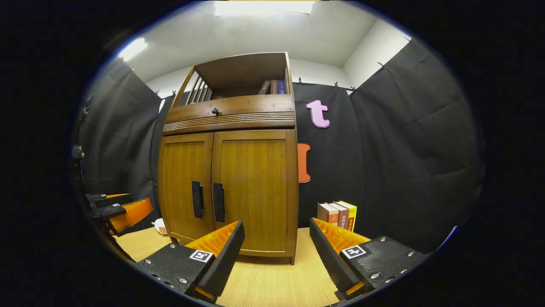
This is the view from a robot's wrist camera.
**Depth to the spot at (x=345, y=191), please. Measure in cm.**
93.8 centimetres

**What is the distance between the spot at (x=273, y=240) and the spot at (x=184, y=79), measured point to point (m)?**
1.020 metres

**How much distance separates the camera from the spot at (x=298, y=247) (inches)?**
22.8 inches

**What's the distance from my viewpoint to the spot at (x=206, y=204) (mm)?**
422 millimetres

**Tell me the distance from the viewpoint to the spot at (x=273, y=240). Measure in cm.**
40.4 centimetres

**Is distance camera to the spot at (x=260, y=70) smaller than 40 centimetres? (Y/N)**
N

